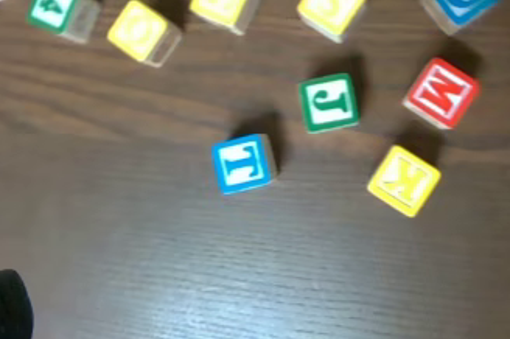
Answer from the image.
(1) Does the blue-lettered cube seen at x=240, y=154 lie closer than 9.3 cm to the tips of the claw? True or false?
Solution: false
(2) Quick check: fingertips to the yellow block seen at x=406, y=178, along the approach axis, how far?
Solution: 17.0 cm
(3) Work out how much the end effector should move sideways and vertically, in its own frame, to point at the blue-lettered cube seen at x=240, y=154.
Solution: left 1.8 cm, then down 7.5 cm
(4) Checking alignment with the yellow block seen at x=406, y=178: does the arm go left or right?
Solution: right
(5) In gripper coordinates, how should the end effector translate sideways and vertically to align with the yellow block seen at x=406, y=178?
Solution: right 7.6 cm, then down 7.9 cm
